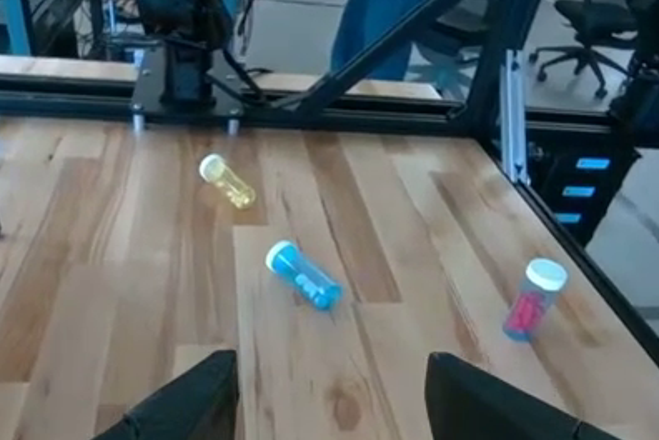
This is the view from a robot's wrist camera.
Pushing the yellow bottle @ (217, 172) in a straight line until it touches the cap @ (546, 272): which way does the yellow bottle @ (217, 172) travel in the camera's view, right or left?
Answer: right
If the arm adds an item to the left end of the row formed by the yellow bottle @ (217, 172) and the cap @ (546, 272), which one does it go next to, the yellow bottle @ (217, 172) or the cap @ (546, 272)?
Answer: the yellow bottle
